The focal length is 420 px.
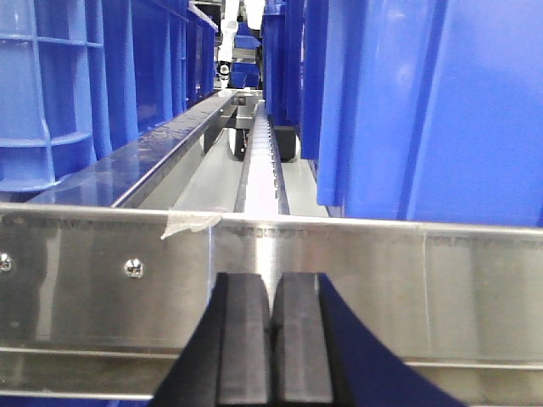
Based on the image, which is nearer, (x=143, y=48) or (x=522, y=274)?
(x=522, y=274)

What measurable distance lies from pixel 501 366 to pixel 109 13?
0.32 metres

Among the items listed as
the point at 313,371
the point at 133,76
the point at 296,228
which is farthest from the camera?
the point at 133,76

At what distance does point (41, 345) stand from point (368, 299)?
14.8cm

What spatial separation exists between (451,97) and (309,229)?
9.1 centimetres

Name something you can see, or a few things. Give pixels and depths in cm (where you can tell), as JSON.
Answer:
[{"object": "roller track", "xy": [259, 162]}, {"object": "rail", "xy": [382, 281], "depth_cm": 19.4}]

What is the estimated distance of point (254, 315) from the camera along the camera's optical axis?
90 millimetres

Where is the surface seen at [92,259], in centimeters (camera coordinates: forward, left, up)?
(17.8, 7.4, -2.9)

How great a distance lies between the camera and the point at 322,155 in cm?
25.0

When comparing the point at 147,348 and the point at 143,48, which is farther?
the point at 143,48

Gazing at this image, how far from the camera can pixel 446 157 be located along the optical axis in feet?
0.68

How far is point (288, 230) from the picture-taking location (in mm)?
195

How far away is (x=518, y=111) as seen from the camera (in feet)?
0.67

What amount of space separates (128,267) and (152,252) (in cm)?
1.2

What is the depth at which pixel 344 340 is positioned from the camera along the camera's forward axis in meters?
0.08

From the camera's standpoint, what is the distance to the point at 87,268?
175 mm

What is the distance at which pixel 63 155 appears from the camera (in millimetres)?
245

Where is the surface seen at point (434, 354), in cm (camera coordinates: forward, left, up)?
(18.4, -7.1, -7.2)
